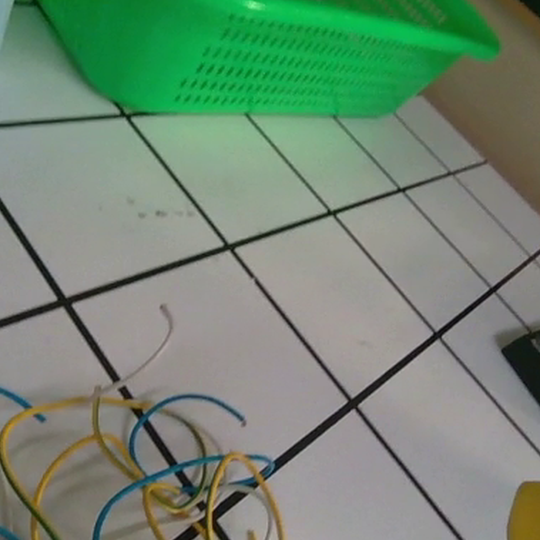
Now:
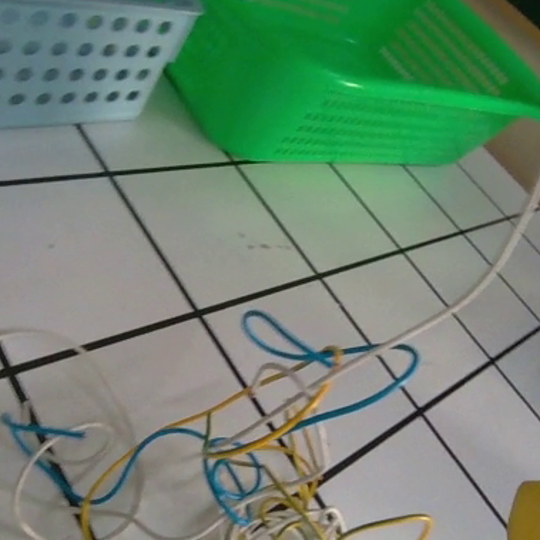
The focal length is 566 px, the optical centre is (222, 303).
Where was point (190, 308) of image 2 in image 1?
[54, 296]
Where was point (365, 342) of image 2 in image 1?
[285, 323]
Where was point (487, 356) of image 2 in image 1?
[432, 330]
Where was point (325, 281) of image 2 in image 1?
[237, 252]
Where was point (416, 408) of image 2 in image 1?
[348, 399]
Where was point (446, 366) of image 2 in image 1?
[384, 345]
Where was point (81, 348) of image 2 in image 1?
out of view
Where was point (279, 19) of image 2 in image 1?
out of view
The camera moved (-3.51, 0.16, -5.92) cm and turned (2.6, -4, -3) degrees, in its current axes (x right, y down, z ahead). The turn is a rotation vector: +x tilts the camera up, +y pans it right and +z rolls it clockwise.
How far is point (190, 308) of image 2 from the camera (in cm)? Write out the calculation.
Same point in image 1: (54, 296)
Lens distortion: small
Without the rotation = (54, 296) rotated by (-2.6, 4, 3) degrees = (96, 314)
Parallax in x = 96 − 190 = -94 px
Pixels from centre = 96 − 222 = -126 px
Depth = (focal length × move right − pixels from centre × move ahead) ÷ parallax = (566 × (-3.51) − (-126) × (-5.92)) ÷ (-94) = (-1986.66 − 745.92) ÷ (-94) = -2732.58 ÷ (-94) = 29.1 cm
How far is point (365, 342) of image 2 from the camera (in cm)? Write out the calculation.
Same point in image 1: (285, 323)
Lens distortion: small
Without the rotation = (285, 323) rotated by (-2.6, 4, 3) degrees = (324, 353)
Parallax in x = 324 − 365 = -41 px
Pixels from centre = 324 − 222 = 102 px
Depth = (focal length × move right − pixels from centre × move ahead) ÷ parallax = (566 × (-3.51) − 102 × (-5.92)) ÷ (-41) = (-1986.66 − (-603.84)) ÷ (-41) = -1382.82 ÷ (-41) = 33.7 cm
